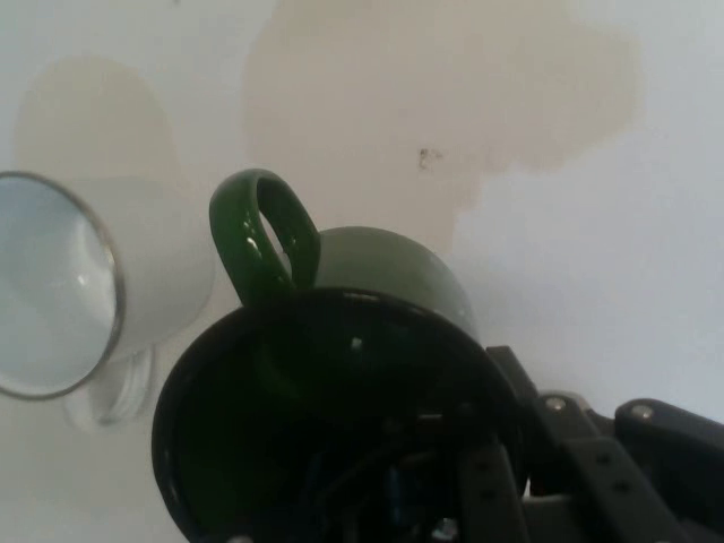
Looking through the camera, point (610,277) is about 0.28 m away.
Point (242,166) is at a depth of 0.32 m.
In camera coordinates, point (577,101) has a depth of 0.27 m.
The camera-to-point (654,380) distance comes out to 0.29 m.
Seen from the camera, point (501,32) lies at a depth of 0.28 m.
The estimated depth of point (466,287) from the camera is 0.30 m.
